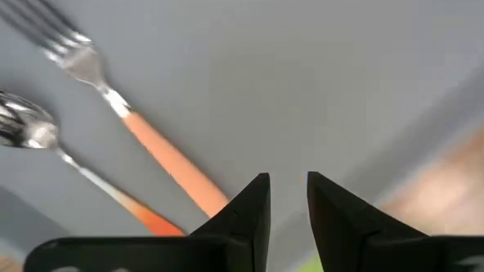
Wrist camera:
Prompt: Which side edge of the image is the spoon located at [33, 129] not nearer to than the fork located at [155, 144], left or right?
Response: right

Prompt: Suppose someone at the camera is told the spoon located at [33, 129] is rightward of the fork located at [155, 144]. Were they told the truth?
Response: no

